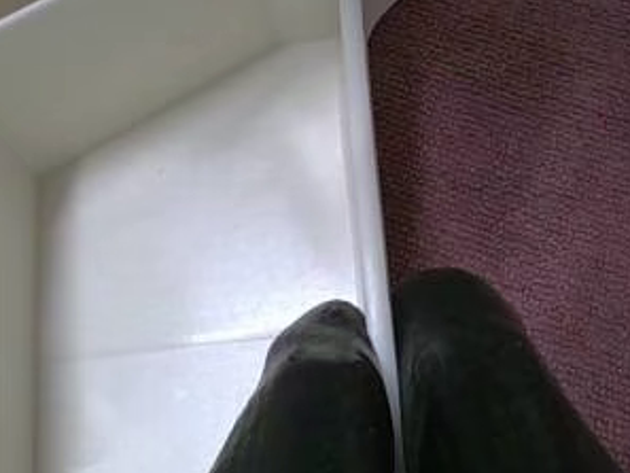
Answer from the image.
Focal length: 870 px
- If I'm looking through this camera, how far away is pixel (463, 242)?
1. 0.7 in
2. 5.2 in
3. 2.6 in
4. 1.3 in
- 2
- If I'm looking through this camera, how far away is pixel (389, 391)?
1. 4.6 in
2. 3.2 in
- 2
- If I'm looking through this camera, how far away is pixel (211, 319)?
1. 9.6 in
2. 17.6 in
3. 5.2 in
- 3
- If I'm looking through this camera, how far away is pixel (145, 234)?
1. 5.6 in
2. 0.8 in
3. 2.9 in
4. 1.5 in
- 1
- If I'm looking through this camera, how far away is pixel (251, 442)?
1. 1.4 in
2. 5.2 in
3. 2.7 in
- 3
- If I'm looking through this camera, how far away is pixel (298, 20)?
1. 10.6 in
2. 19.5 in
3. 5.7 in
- 3
